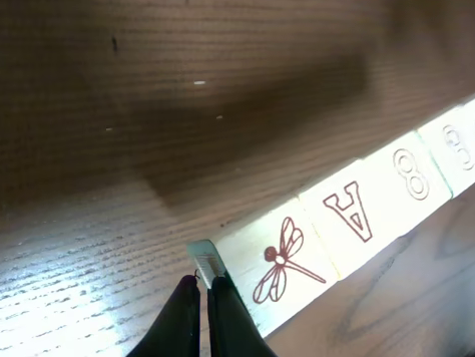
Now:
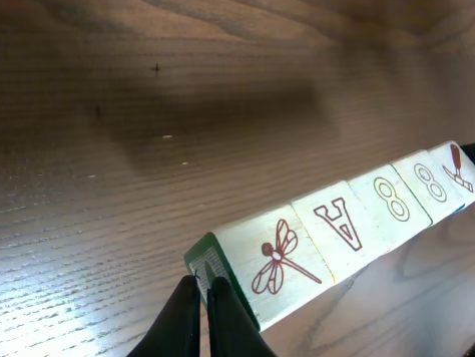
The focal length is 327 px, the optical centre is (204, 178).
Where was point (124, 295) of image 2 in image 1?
[148, 275]
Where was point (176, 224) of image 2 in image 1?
[209, 191]
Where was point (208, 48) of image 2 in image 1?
out of view
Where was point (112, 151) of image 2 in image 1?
[133, 98]
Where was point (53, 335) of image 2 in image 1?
[65, 323]
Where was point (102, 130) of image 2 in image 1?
[121, 71]
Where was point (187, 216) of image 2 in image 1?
[222, 181]
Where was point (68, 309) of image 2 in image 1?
[82, 292]
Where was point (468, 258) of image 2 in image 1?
out of view
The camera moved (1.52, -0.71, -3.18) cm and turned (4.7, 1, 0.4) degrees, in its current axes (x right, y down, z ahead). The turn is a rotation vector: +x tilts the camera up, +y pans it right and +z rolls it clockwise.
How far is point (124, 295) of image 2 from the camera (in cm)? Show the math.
In image 1: (148, 275)
Lens distortion: small
Corrected for the turn = (148, 275) rotated by (-4.7, -1, -0.4) degrees = (141, 306)
Disparity in x = 141 − 124 = 17 px
Pixels from centre = 141 − 204 = -63 px
Depth = (focal length × move right − pixels from centre × move ahead) ÷ disparity = (327 × 1.52 − (-63) × (-3.18)) ÷ 17 = (497.04 − 200.34) ÷ 17 = 296.7 ÷ 17 = 17.5 cm
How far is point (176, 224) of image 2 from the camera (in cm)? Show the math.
In image 1: (209, 191)
Lens distortion: small
Corrected for the turn = (209, 191) rotated by (-4.7, -1, -0.4) degrees = (203, 218)
Disparity in x = 203 − 176 = 27 px
Pixels from centre = 203 − 204 = -1 px
Depth = (focal length × move right − pixels from centre × move ahead) ÷ disparity = (327 × 1.52 − (-1) × (-3.18)) ÷ 27 = (497.04 − 3.18) ÷ 27 = 493.86 ÷ 27 = 18.3 cm
